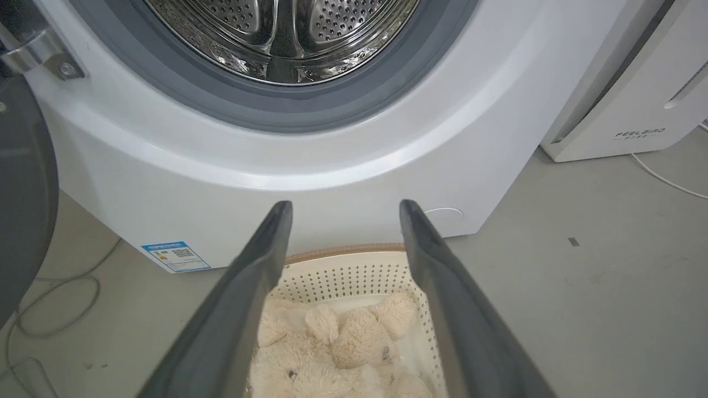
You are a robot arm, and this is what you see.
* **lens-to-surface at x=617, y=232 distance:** 56.9 centimeters
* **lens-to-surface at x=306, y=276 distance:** 41.6 centimeters
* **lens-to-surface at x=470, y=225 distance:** 51.3 centimeters
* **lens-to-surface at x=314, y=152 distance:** 34.2 centimeters
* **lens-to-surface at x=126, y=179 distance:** 30.5 centimeters
